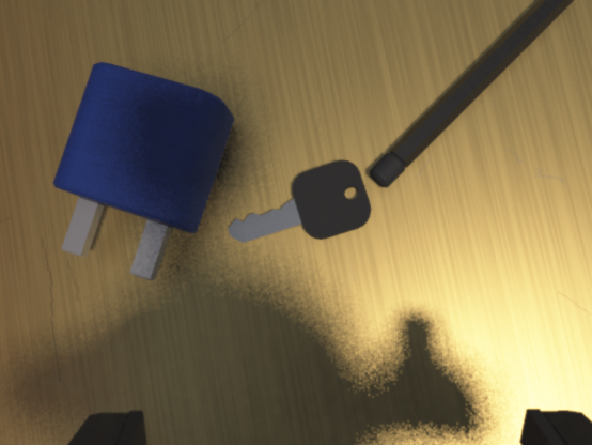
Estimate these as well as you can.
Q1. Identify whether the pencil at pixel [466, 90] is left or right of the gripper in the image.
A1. Right.

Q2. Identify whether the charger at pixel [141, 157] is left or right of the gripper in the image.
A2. Left.

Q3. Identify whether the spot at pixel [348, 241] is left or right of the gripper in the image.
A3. Right.

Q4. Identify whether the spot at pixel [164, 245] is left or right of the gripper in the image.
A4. Left.

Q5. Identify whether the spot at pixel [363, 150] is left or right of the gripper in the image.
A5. Right.

